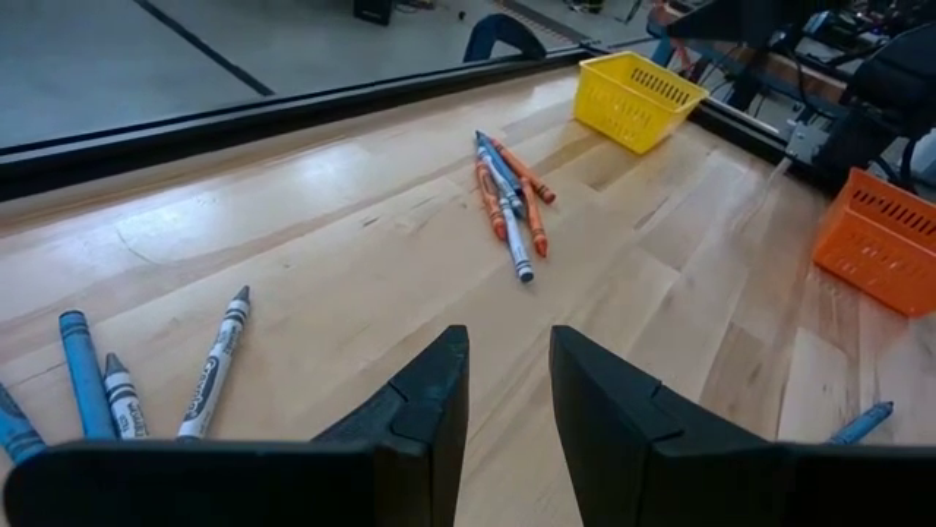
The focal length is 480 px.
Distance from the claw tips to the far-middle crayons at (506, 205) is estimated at 239 millimetres.
